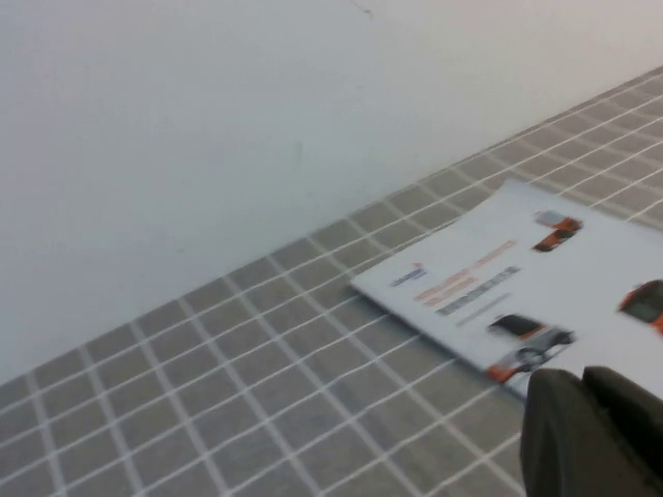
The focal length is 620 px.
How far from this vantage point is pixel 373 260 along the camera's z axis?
629 mm

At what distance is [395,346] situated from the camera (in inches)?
20.09

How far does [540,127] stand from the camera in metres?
0.813

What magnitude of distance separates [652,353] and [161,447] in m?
0.361

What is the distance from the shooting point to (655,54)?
0.855 metres

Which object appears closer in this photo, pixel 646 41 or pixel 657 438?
pixel 657 438

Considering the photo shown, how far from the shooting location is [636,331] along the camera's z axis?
467mm

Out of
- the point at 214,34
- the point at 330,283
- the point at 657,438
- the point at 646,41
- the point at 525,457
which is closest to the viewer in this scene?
the point at 657,438

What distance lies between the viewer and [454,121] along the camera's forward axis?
0.721 metres

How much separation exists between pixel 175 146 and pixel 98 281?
0.482 ft

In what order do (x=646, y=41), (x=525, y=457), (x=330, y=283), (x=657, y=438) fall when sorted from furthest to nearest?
(x=646, y=41)
(x=330, y=283)
(x=525, y=457)
(x=657, y=438)

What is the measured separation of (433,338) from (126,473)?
0.832 ft

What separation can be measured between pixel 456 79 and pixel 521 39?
9.6 centimetres

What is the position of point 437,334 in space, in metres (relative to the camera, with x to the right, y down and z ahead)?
(0.090, 0.064, 0.510)

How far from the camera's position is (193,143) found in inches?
22.42

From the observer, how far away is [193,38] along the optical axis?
525 mm

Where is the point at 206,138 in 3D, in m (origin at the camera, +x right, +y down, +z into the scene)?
(-0.111, -0.109, 0.574)

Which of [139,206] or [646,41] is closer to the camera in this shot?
[139,206]

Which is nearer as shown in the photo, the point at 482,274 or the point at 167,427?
the point at 167,427

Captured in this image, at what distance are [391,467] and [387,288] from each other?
0.667 ft

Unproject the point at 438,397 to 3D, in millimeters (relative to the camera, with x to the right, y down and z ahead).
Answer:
(80, 101, 452)

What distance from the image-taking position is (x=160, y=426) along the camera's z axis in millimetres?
488

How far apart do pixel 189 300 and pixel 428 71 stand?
0.348 meters
